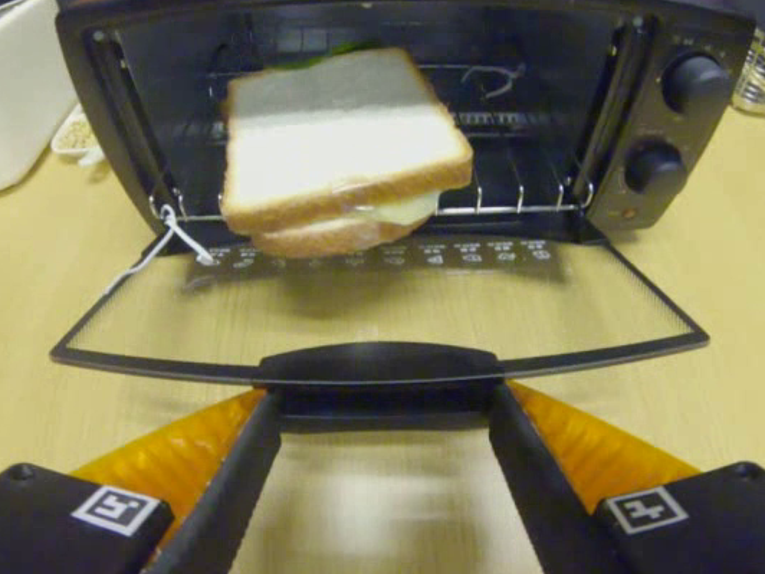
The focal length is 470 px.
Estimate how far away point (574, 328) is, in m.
0.253
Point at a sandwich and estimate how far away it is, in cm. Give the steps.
Position in the image: (338, 151)
Edge pixels: (223, 180), (459, 129)
Size in pixels = sqrt((459 - 223)^2 + (180 - 129)^2) = 241 px
Physical size: about 11.0 cm
Depth = focal length * physical size / size in pixels = 470 * 11.0 / 241 = 21.5 cm
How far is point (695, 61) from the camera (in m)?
0.181
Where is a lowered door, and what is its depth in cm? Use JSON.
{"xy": [378, 320], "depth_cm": 26.1}
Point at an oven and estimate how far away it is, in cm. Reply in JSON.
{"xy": [532, 101], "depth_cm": 32.7}
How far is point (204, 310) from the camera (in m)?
0.264
